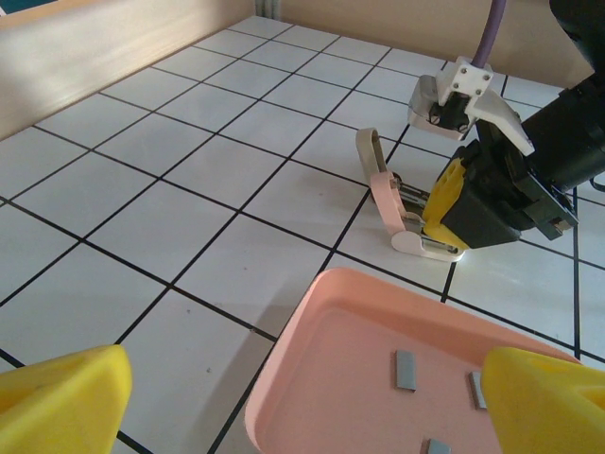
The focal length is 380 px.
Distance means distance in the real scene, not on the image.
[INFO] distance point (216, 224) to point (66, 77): 12 inches
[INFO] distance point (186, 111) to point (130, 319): 12 inches
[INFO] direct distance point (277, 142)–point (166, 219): 7 inches
